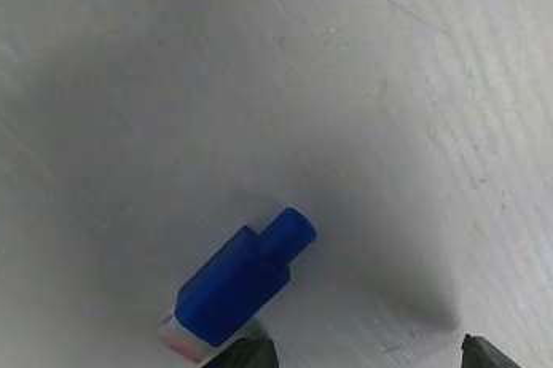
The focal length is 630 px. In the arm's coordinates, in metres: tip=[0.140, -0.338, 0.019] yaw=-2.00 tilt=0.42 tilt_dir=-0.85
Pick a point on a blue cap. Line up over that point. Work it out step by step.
Blue cap: at (246, 273)
Spot straight below the gripper: (359, 337)
Offset right in the picture ≈ -0.025 m
Offset up in the picture ≈ 0.025 m
Picture right, in the arm's axes = (cos(yaw), sin(yaw)) = (cos(-2.00), sin(-2.00)) = (-0.416, -0.909)
Picture up, in the arm's axes = (-sin(yaw), cos(yaw)) = (0.909, -0.416)
Move = offset right × picture right + offset up × picture up = -0.025 × (-0.416, -0.909) + 0.025 × (0.909, -0.416) = (0.033, 0.012) m
New position = tip + move = (0.140, -0.338) + (0.033, 0.012) = (0.173, -0.326) m
Length of the move = √(0.033² + 0.012²) = 0.035 m
Lined up before the move (within 0.02 m)? 0.035 ≥ 0.02, so no
